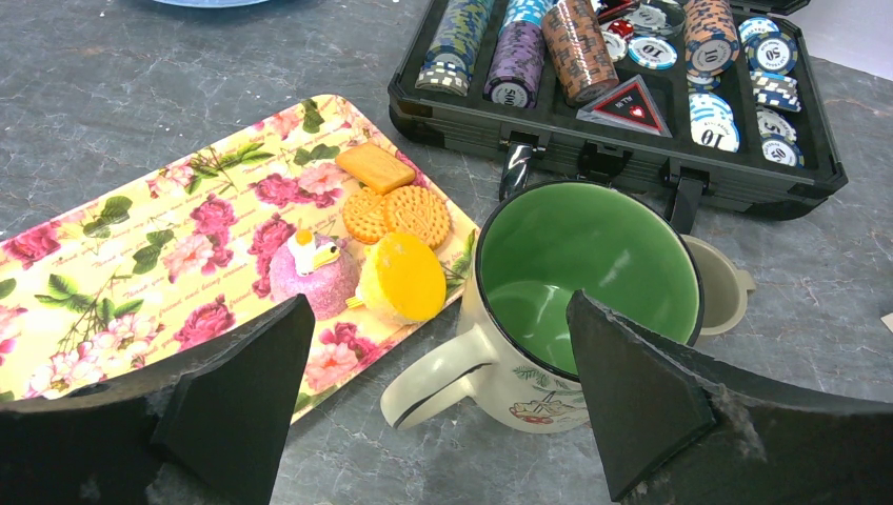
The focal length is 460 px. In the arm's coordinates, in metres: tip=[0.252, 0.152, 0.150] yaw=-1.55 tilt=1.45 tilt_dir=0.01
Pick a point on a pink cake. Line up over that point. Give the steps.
Pink cake: at (330, 283)
Where the gripper would land: (433, 355)
Error right in the picture: about -0.061 m
Error up in the picture: about 0.066 m
Picture right, in the arm's axes = (cos(yaw), sin(yaw)) = (cos(-1.55), sin(-1.55)) = (0.021, -1.000)
Picture up, in the arm's axes = (-sin(yaw), cos(yaw)) = (1.000, 0.021)
Move = error right * picture right + error up * picture up = -0.061 * (0.021, -1.000) + 0.066 * (1.000, 0.021) = (0.065, 0.062) m
Target = tip + move = (0.252, 0.152) + (0.065, 0.062) = (0.317, 0.214) m
Length of the move = sqrt(0.065^2 + 0.062^2) = 0.090 m
Lined up to begin with (within 0.02 m)? 0.090 >= 0.02, so no
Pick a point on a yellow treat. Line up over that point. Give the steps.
Yellow treat: at (366, 162)
Where the gripper would land: (433, 355)
Error right in the picture: about -0.048 m
Error up in the picture: about 0.173 m
Picture right, in the arm's axes = (cos(yaw), sin(yaw)) = (cos(-1.55), sin(-1.55)) = (0.021, -1.000)
Picture up, in the arm's axes = (-sin(yaw), cos(yaw)) = (1.000, 0.021)
Move = error right * picture right + error up * picture up = -0.048 * (0.021, -1.000) + 0.173 * (1.000, 0.021) = (0.172, 0.052) m
Target = tip + move = (0.252, 0.152) + (0.172, 0.052) = (0.424, 0.204) m
Length of the move = sqrt(0.172^2 + 0.052^2) = 0.180 m
Lined up to begin with (within 0.02 m)? 0.180 >= 0.02, so no
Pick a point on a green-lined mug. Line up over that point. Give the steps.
Green-lined mug: at (572, 237)
Where the gripper would land: (433, 355)
Error right in the picture: about 0.077 m
Error up in the picture: about 0.077 m
Picture right, in the arm's axes = (cos(yaw), sin(yaw)) = (cos(-1.55), sin(-1.55)) = (0.021, -1.000)
Picture up, in the arm's axes = (-sin(yaw), cos(yaw)) = (1.000, 0.021)
Move = error right * picture right + error up * picture up = 0.077 * (0.021, -1.000) + 0.077 * (1.000, 0.021) = (0.079, -0.075) m
Target = tip + move = (0.252, 0.152) + (0.079, -0.075) = (0.331, 0.077) m
Length of the move = sqrt(0.079^2 + (-0.075)^2) = 0.109 m
Lined up to begin with (within 0.02 m)? 0.109 >= 0.02, so no
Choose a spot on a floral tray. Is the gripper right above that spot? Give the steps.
Floral tray: at (135, 278)
Where the gripper would land: (433, 355)
Error right in the picture: about -0.193 m
Error up in the picture: about 0.080 m
Picture right, in the arm's axes = (cos(yaw), sin(yaw)) = (cos(-1.55), sin(-1.55)) = (0.021, -1.000)
Picture up, in the arm's axes = (-sin(yaw), cos(yaw)) = (1.000, 0.021)
Move = error right * picture right + error up * picture up = -0.193 * (0.021, -1.000) + 0.080 * (1.000, 0.021) = (0.076, 0.195) m
Target = tip + move = (0.252, 0.152) + (0.076, 0.195) = (0.328, 0.347) m
Length of the move = sqrt(0.076^2 + 0.195^2) = 0.209 m
Lined up (within 0.02 m)? 0.209 >= 0.02, so no
